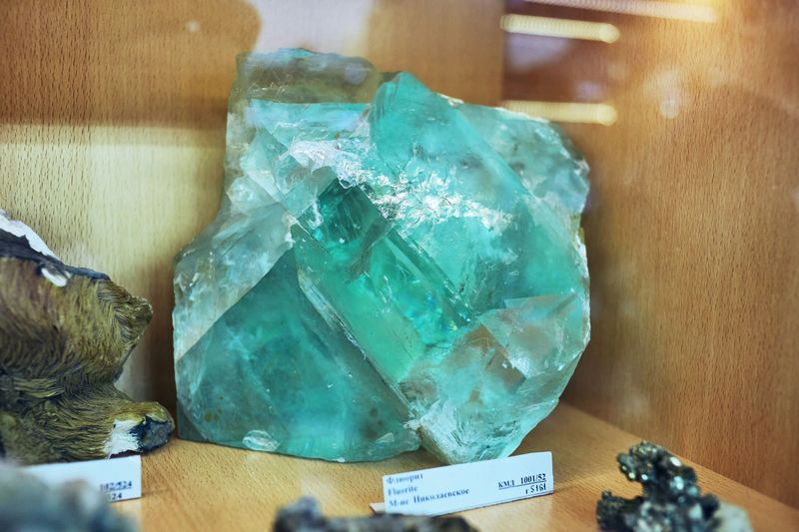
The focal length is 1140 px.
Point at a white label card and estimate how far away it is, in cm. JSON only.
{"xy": [468, 485], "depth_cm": 48.3}
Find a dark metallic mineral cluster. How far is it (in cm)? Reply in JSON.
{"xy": [658, 496], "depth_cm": 45.1}
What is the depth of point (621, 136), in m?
0.592
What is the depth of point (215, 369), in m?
0.546
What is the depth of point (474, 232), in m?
0.514
